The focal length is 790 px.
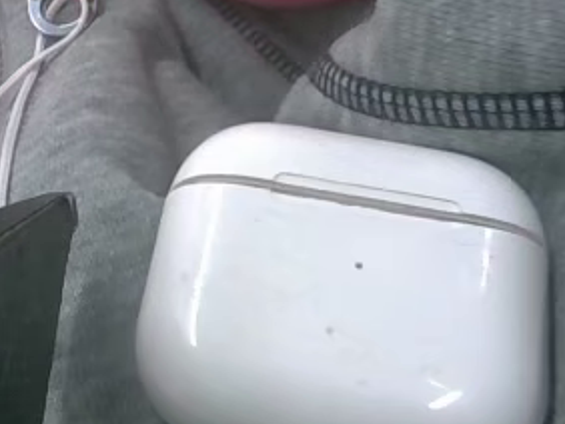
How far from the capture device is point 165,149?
0.129 metres

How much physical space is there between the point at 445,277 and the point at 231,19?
0.073 meters

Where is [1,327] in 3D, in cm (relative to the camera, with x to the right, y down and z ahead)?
(-2.6, 1.1, 7.4)

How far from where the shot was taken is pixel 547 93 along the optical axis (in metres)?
0.105

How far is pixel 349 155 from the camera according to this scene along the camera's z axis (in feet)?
0.351

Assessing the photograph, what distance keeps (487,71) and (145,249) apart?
5.4 cm

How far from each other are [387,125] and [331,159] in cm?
1.6

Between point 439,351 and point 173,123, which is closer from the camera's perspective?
point 439,351

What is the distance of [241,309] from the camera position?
3.80 inches

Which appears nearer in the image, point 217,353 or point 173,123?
point 217,353

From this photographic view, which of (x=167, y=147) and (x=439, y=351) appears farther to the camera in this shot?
(x=167, y=147)

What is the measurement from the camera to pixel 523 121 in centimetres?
10.8

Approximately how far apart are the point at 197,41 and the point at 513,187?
0.069 metres

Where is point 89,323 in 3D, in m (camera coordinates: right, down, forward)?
(-0.026, 0.015, 0.106)

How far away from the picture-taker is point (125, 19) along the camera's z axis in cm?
14.1

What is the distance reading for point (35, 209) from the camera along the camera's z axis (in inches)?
3.52

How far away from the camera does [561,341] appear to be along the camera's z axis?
103 millimetres

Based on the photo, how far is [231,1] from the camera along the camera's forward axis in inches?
5.83

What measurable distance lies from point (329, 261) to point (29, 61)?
67 mm

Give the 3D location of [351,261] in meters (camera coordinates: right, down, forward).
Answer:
(0.009, 0.006, 0.100)

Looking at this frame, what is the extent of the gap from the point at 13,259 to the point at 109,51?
2.59 inches
